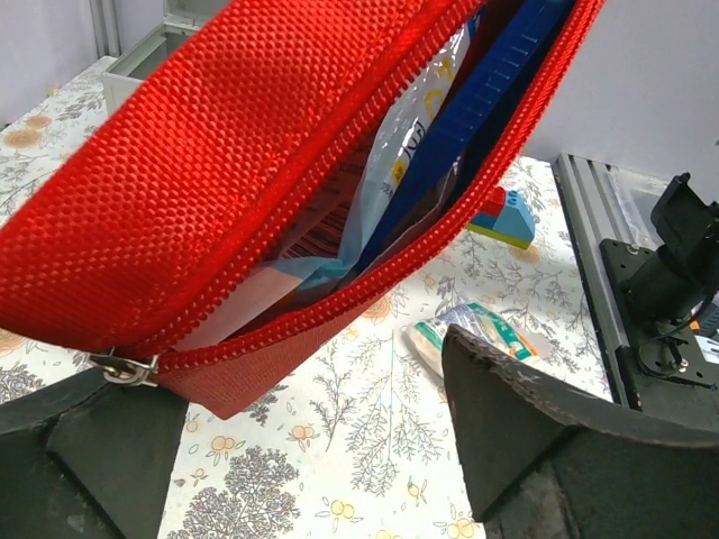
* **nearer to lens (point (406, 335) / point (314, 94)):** point (314, 94)
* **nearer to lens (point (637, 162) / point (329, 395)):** point (329, 395)
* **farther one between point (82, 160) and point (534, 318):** point (534, 318)
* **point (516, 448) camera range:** 93 millimeters
